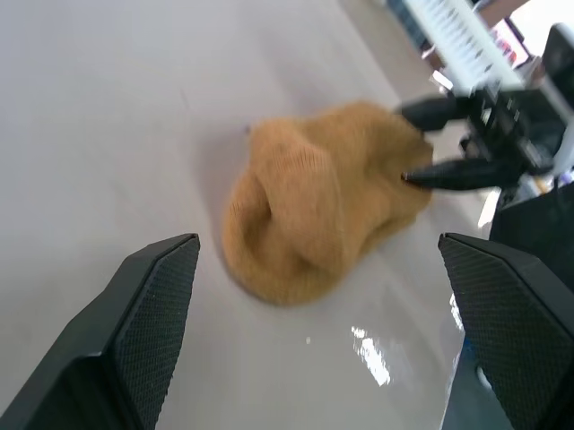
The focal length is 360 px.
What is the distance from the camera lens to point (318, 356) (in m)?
0.144

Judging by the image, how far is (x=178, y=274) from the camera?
3.39 inches

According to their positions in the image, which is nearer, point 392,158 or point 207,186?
point 207,186

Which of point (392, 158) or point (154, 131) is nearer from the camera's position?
point (154, 131)

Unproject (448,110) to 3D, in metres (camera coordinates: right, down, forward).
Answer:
(0.108, -0.070, 0.236)

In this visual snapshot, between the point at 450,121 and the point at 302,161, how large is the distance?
0.534 feet

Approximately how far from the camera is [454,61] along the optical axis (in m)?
0.390

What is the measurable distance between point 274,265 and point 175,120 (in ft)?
0.249

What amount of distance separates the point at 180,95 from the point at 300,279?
0.099m

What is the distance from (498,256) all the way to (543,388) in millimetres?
27

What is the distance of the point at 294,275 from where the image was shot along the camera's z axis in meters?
0.143

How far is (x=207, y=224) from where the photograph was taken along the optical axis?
13.8cm

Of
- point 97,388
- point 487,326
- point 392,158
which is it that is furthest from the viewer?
point 392,158

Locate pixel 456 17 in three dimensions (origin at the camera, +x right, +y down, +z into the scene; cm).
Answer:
(17.9, -21.1, 37.3)

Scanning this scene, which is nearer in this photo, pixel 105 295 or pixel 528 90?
pixel 105 295

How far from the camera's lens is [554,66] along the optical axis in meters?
0.194

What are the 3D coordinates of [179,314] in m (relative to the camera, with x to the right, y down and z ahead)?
(-0.027, 0.025, 0.087)

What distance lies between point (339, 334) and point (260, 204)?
6.9 centimetres

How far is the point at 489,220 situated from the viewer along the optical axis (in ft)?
1.319

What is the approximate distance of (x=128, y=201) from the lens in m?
0.121

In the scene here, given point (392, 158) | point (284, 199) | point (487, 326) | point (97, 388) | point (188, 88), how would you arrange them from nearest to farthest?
point (97, 388)
point (487, 326)
point (284, 199)
point (188, 88)
point (392, 158)

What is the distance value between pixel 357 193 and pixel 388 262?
0.052 m

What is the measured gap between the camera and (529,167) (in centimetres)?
21.2
